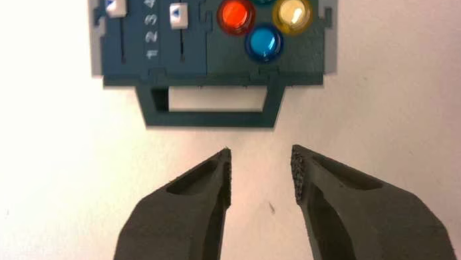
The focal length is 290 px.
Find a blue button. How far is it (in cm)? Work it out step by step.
Position in the image: (263, 43)
Edges: (251, 58), (277, 30)
Span in pixels = √((277 - 251)² + (58 - 30)²) = 38 px
True span ≈ 3.1 cm
Depth = focal length × true span / span in pixels = 290 × 3.1 / 38 = 23.7 cm
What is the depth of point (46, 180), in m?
0.375
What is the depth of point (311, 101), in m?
0.323
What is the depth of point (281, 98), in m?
0.242
